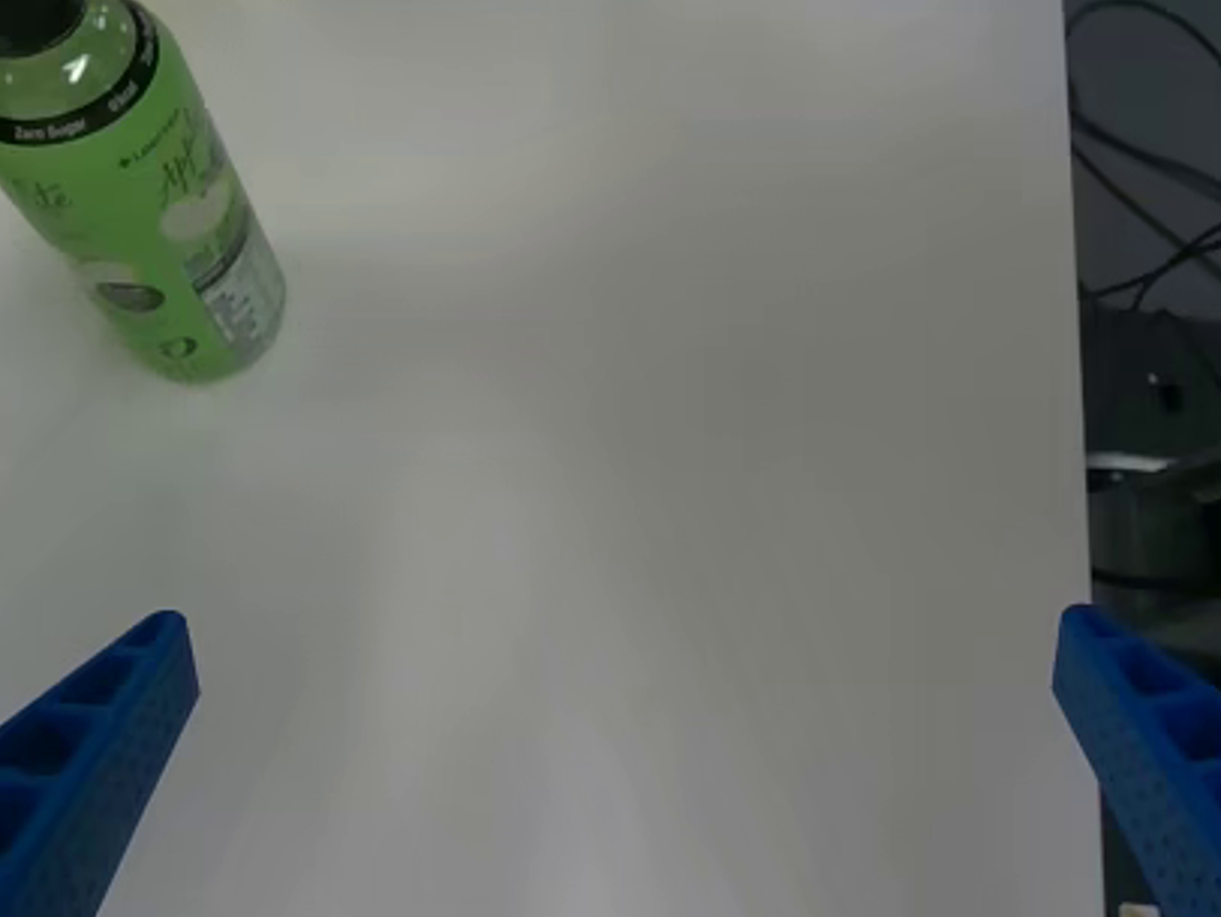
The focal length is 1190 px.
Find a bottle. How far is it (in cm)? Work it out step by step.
Position in the image: (94, 124)
Edge pixels: (19, 205), (188, 70)
Apparent span = sqrt((188 - 19)^2 + (205 - 70)^2) = 216 px
Actual span ≈ 6.1 cm
Depth = focal length * actual span / apparent span = 1190 * 6.1 / 216 = 33.6 cm
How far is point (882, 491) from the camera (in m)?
0.454
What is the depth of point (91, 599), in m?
0.419
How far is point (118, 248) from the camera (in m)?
0.356
